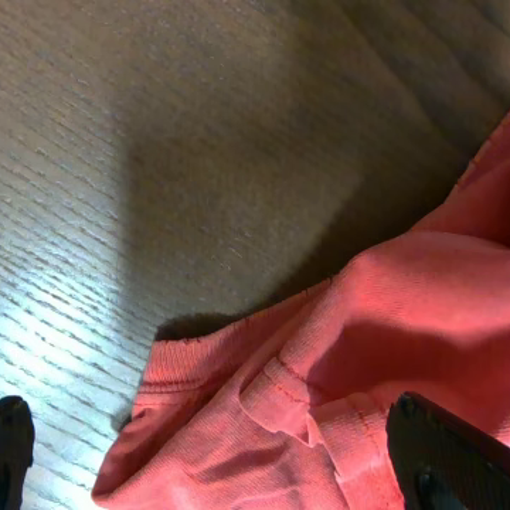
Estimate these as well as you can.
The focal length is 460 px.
1. tool tip to the T-shirt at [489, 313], distance please
Around 0.099 m
